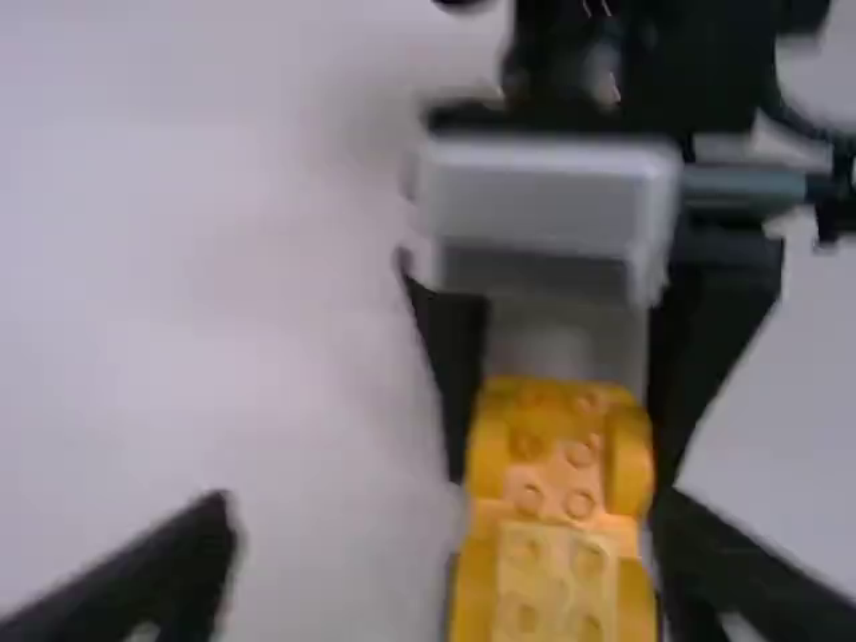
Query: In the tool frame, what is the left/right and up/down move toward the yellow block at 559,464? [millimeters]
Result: right: 34mm, down: 28mm
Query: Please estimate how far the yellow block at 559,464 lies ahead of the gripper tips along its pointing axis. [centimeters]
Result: around 4.6cm
